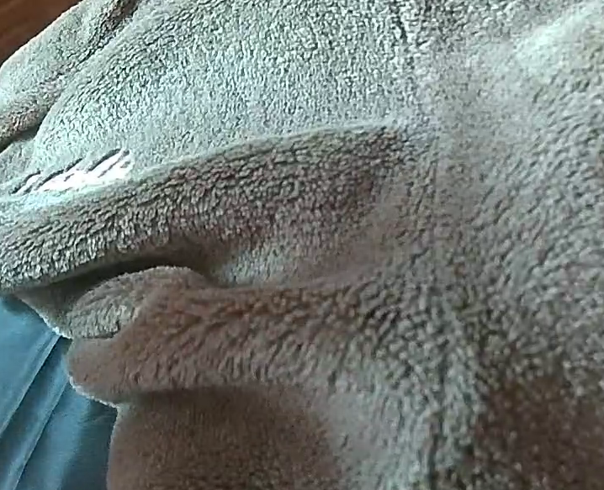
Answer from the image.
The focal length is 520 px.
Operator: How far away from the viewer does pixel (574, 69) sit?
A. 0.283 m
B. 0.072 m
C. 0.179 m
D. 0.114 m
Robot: B
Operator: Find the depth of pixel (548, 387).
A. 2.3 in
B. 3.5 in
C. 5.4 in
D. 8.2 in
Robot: A
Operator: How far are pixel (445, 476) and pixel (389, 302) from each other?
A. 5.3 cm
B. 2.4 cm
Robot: B
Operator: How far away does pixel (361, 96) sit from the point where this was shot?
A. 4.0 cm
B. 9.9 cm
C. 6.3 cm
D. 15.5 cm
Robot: B
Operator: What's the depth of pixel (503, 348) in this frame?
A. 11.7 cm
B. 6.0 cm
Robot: B
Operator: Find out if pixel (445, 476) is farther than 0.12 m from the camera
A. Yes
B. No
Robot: B
